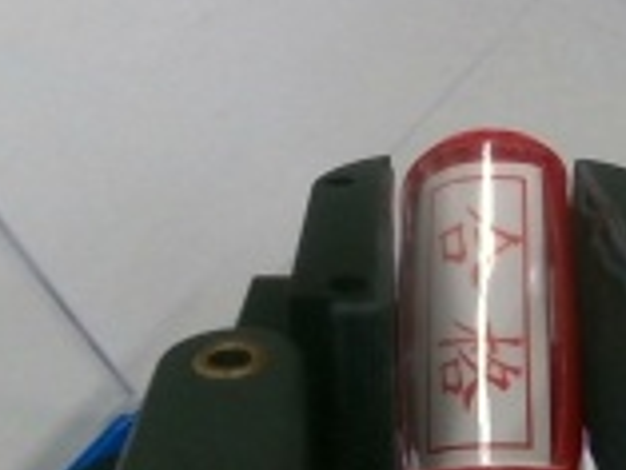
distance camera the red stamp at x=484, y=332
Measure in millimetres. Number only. 100
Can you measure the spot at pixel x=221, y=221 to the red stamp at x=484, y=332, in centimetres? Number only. 17
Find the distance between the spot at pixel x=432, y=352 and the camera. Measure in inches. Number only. 4
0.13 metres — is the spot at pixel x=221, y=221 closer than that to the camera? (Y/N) N.
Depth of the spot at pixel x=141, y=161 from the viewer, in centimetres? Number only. 28
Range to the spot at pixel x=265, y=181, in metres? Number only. 0.27
